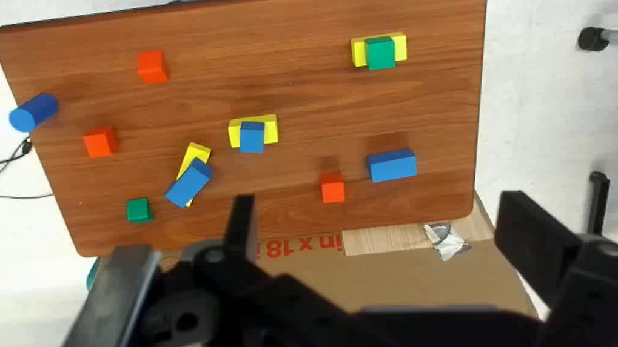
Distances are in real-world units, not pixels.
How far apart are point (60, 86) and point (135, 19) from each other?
13.4 centimetres

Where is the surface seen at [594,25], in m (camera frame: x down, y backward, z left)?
(-0.394, -1.175, -0.755)

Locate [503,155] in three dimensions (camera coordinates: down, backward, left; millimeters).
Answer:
(-55, -1351, -587)

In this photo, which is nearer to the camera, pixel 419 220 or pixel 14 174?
pixel 419 220

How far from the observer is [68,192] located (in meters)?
0.624

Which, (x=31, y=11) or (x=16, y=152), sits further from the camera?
(x=16, y=152)

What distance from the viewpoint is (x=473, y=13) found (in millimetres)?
517

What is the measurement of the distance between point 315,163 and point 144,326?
1.690 feet

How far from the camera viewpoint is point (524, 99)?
1269 millimetres

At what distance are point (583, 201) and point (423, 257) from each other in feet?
3.551

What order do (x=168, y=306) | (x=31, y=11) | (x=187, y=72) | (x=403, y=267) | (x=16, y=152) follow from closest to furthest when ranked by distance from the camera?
(x=168, y=306) → (x=187, y=72) → (x=403, y=267) → (x=31, y=11) → (x=16, y=152)

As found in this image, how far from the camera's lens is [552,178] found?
1391 mm

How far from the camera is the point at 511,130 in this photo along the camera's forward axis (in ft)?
4.309

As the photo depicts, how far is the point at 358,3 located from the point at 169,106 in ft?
0.876

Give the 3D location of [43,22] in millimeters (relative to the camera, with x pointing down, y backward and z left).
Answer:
(-181, -526, 318)

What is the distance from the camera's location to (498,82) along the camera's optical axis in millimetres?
1245

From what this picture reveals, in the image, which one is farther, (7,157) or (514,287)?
(7,157)

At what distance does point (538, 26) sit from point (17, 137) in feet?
4.832

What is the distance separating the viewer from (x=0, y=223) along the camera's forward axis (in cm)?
134.7

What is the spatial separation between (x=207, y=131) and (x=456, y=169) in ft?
1.123

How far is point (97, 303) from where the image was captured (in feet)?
0.309

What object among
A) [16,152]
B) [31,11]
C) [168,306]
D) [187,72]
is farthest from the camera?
[16,152]

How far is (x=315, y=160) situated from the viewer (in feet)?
1.991
